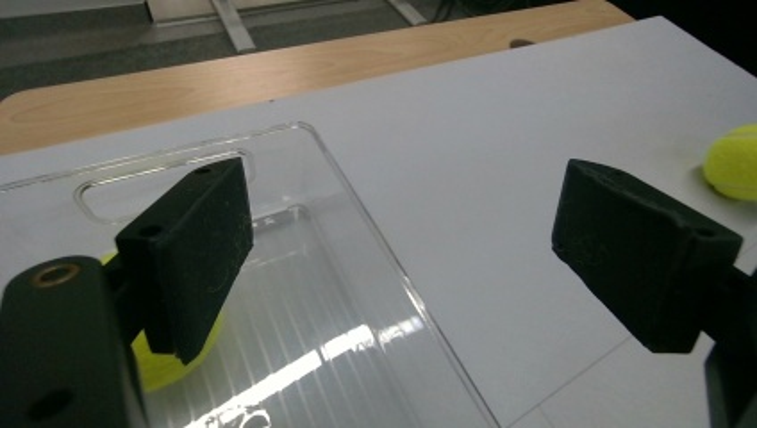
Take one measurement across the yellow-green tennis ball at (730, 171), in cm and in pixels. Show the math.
Actual size ≈ 5.6 cm
Edge pixels: (730, 132), (730, 197)
Apparent size = 197 - 132 = 65 px
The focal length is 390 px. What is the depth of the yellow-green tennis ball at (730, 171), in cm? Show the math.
Distance = focal length · actual size / apparent size = 390 · 5.6 / 65 = 33.6 cm
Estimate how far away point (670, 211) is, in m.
0.071
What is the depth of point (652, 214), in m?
0.072
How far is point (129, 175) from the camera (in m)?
0.193
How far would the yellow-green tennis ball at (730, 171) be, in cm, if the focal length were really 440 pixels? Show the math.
Distance = focal length · actual size / apparent size = 440 · 5.6 / 65 = 37.9 cm
